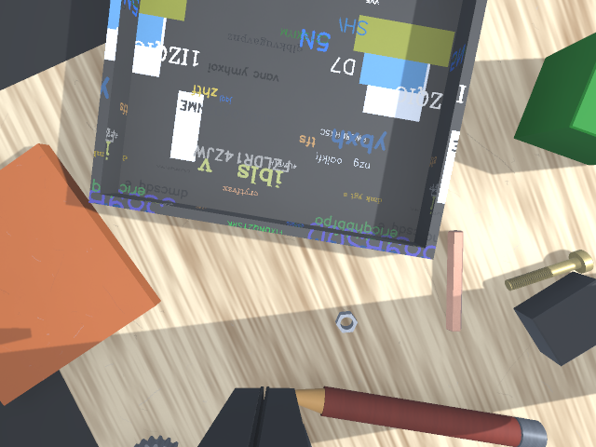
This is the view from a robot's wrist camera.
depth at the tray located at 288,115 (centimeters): 18.9
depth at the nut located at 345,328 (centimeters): 20.1
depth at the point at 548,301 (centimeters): 19.1
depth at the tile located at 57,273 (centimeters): 19.2
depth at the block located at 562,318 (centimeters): 18.5
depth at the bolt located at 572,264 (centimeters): 19.2
